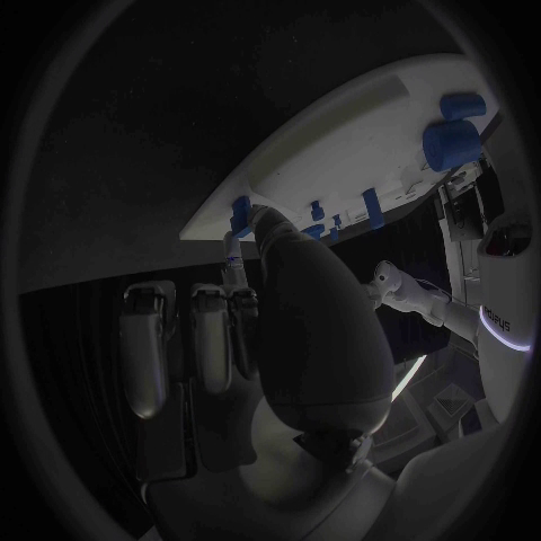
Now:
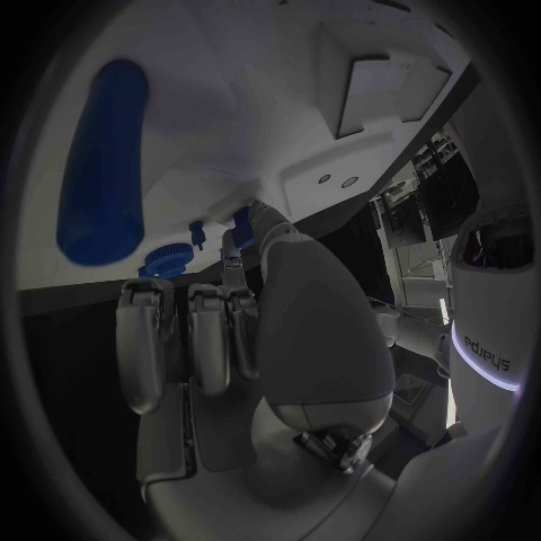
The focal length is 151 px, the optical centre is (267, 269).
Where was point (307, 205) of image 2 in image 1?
[386, 207]
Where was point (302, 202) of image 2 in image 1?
[385, 206]
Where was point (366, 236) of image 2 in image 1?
[430, 225]
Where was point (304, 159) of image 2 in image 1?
[391, 191]
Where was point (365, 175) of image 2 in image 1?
[419, 191]
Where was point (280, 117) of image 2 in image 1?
[387, 185]
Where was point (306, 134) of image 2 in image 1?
[393, 186]
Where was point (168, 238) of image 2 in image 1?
[322, 220]
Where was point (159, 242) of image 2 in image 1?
[316, 222]
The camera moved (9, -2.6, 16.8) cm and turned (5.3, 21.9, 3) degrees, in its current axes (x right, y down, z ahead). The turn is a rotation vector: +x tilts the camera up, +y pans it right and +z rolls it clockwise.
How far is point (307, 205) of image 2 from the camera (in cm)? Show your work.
In image 1: (386, 207)
Lens distortion: too large to triangulate
Depth by eye ≈ 19.1 cm
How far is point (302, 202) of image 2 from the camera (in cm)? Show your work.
In image 1: (385, 206)
Lens distortion: too large to triangulate
Depth by eye ≈ 17.4 cm
